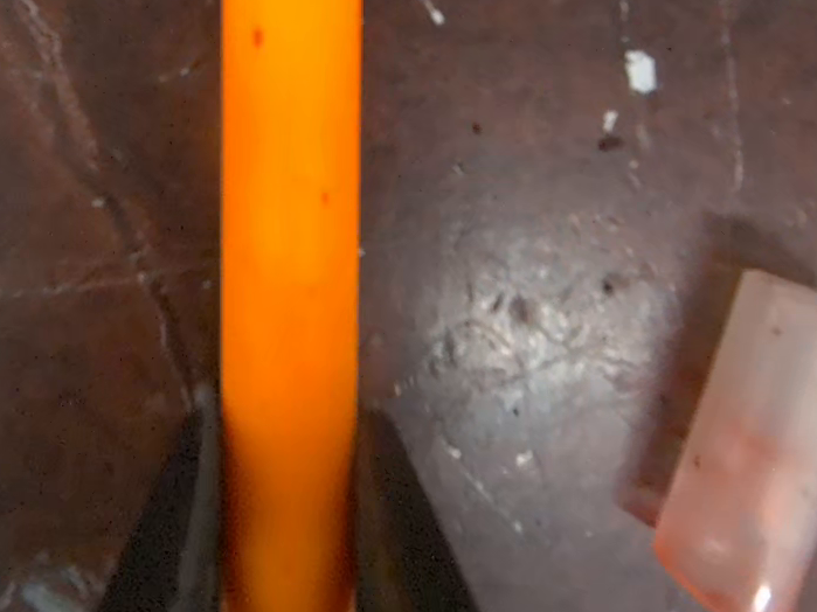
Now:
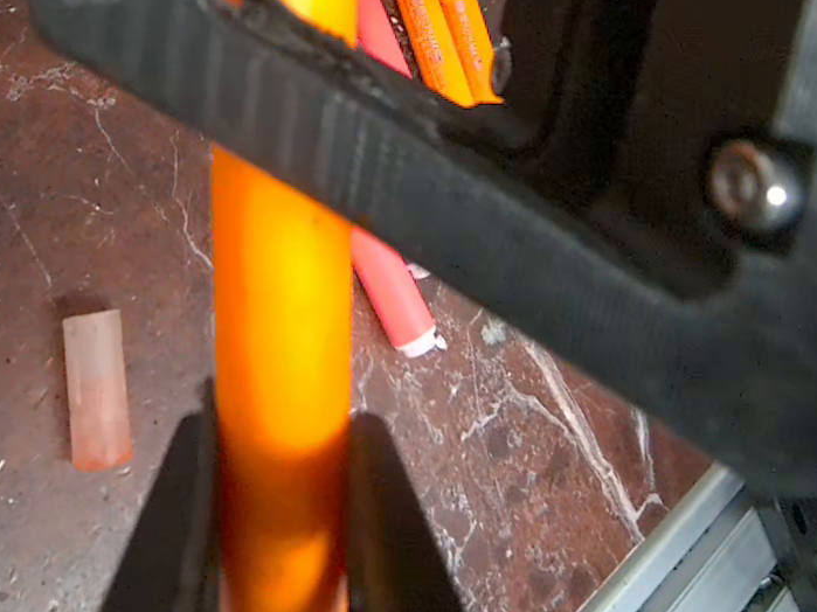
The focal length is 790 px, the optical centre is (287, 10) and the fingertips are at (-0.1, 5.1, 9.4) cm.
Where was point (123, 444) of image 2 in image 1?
[781, 598]
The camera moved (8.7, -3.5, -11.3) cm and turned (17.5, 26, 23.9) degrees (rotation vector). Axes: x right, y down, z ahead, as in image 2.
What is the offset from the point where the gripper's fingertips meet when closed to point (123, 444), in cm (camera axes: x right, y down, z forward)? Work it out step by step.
In image 1: (781, 598)
Lens distortion: small
Corrected for the turn = (781, 598) rotated by (-17.5, -26, -23.9) degrees = (668, 651)
Shift in x = 668 - 123 = 545 px
Pixels from centre = 668 - 287 = 381 px
Depth = (focal length * move right - pixels from centre * move ahead) / shift = (790 * 8.7 - 381 * (-11.3)) / 545 = (6873 - (-4305.3)) / 545 = 11178.3 / 545 = 20.5 cm
Right of the camera: about -4.3 cm
Down from the camera: about 10.5 cm
Offset = (right, down, depth) - fingertips = (-4.3, 10.5, 20.5) - (-0.1, 5.1, 9.4) = (-4.2, 5.4, 11.1) cm
Between the fingers? no
